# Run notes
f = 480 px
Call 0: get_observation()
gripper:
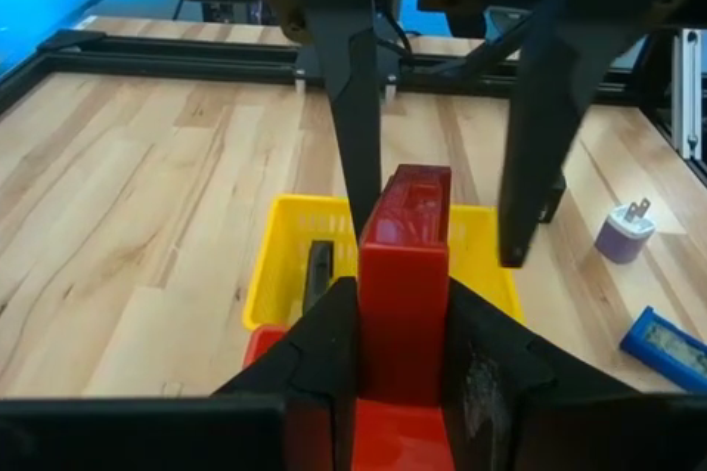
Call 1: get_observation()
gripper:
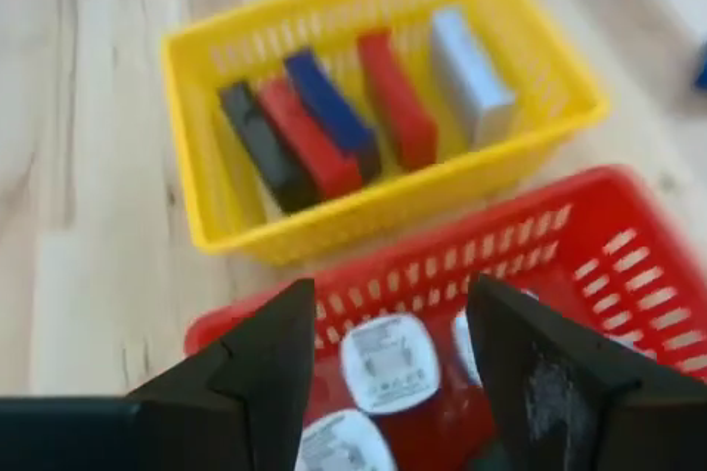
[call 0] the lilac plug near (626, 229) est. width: 0.032 m
